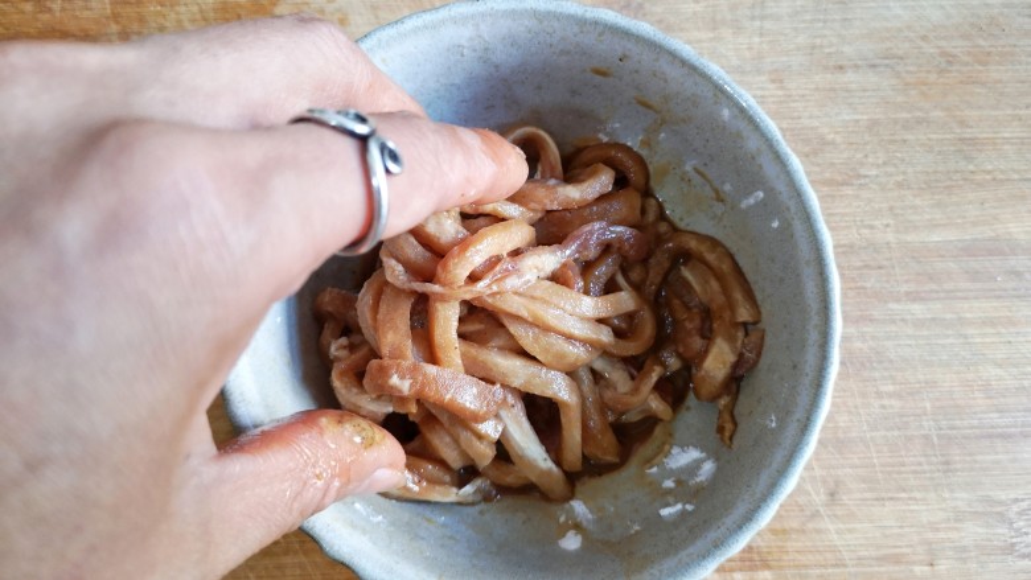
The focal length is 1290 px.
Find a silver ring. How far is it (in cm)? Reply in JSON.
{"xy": [373, 165], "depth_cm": 18.6}
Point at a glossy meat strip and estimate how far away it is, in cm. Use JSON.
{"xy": [434, 387], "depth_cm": 22.4}
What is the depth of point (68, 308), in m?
0.163
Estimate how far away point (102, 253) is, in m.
0.164
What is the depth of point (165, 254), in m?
0.166
